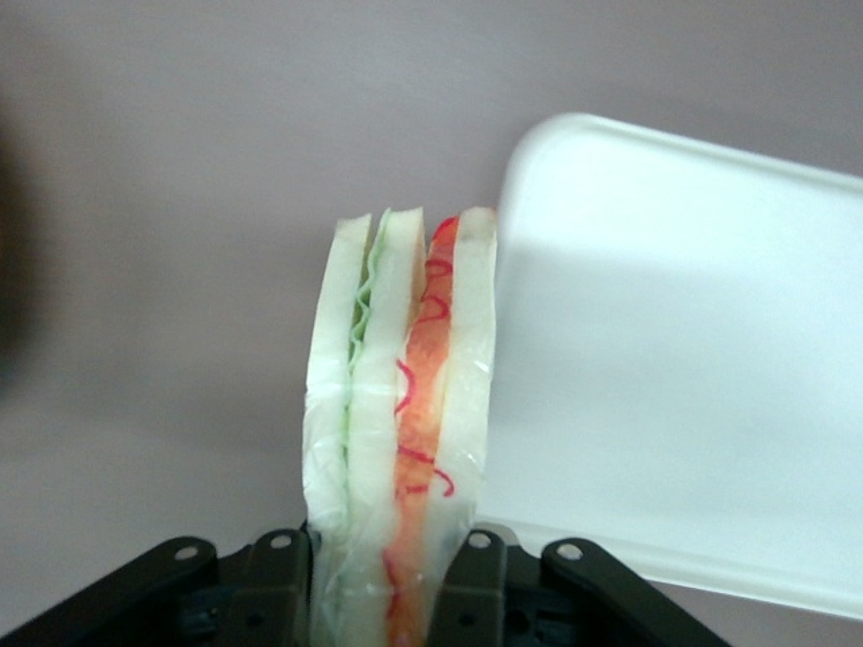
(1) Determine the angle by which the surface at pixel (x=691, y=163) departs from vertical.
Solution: 88 deg
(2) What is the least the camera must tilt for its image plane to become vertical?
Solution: 73 deg
